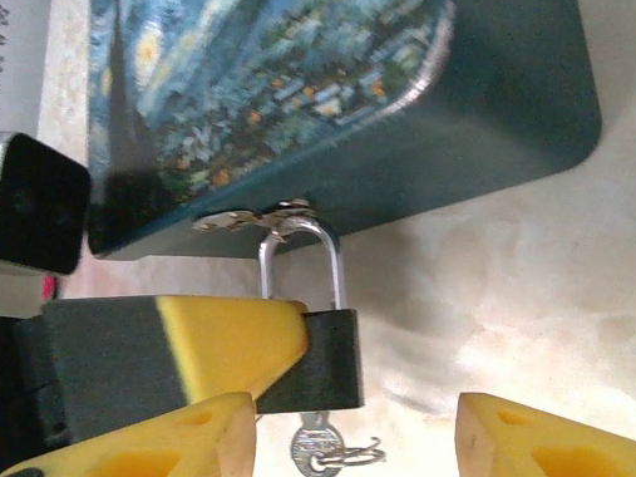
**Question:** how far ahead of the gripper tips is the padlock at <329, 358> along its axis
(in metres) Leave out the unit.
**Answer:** 0.043

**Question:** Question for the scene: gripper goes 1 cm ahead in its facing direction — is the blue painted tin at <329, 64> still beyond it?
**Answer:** Yes

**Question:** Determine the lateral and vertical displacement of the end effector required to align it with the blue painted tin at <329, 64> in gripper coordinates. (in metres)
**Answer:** 0.005 to the left, then 0.060 up

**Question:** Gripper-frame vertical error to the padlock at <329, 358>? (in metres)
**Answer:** 0.022 down

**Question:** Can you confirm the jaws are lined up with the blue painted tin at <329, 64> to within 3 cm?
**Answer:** No

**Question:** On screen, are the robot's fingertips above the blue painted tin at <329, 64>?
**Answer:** No

